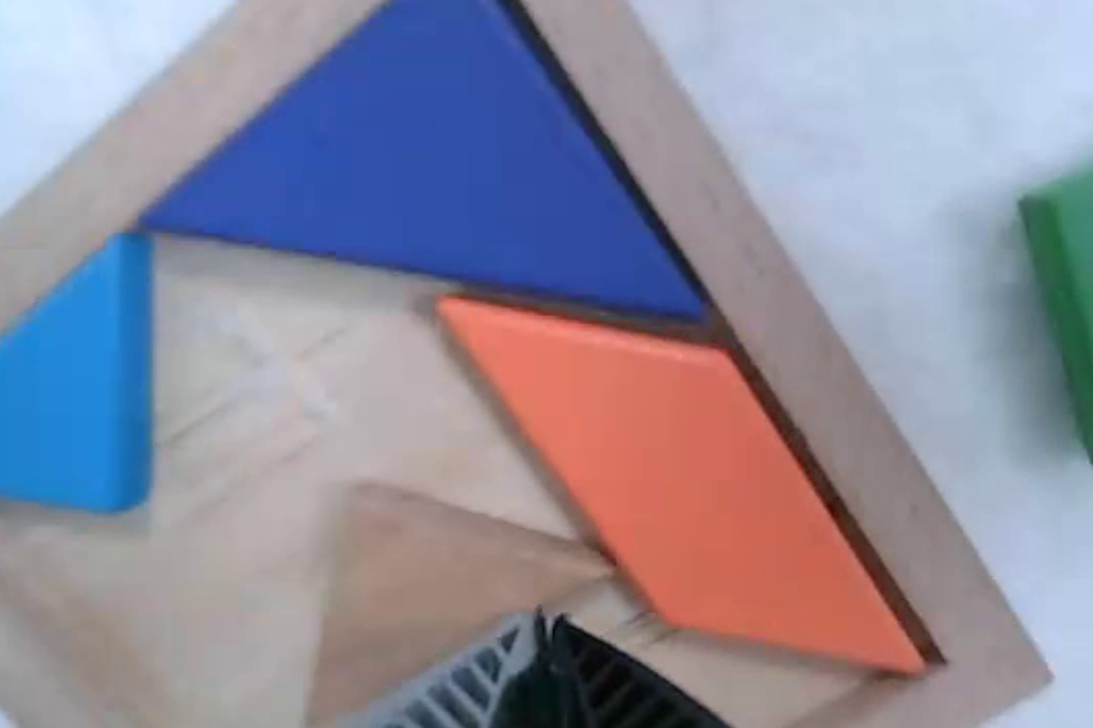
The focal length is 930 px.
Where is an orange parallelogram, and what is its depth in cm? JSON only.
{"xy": [683, 471], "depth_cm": 10.9}
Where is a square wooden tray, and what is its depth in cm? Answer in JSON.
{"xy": [817, 380], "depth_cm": 10.7}
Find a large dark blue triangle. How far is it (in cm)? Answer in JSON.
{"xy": [417, 172], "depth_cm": 10.3}
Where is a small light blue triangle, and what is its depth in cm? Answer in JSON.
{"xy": [54, 388], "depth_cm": 11.1}
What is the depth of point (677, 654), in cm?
12.4
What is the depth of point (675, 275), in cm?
10.4
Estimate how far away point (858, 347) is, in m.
0.113
